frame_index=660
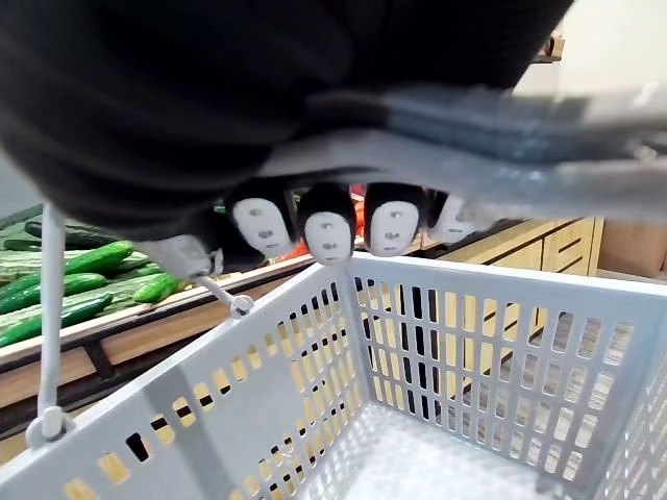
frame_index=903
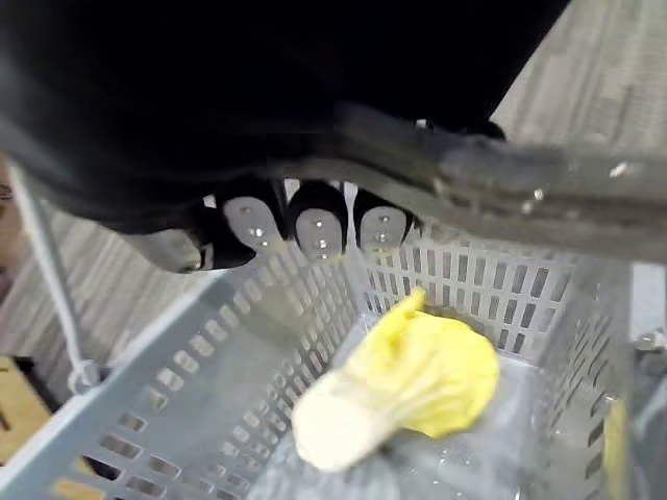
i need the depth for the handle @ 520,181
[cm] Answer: 5.0
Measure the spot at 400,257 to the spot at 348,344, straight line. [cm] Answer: 11.9
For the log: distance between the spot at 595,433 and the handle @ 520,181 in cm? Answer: 13.9
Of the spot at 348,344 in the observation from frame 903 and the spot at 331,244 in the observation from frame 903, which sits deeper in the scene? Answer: spot at 348,344 in the observation from frame 903
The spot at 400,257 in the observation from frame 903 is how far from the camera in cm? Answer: 29.0
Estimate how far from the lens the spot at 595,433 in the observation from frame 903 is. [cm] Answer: 12.8
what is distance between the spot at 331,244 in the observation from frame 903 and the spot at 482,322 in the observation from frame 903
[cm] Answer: 24.3
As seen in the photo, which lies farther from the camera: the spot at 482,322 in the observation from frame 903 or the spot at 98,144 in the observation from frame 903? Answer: spot at 482,322 in the observation from frame 903
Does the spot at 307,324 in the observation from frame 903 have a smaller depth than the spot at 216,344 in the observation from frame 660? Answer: no
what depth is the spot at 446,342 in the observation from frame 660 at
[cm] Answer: 27.4
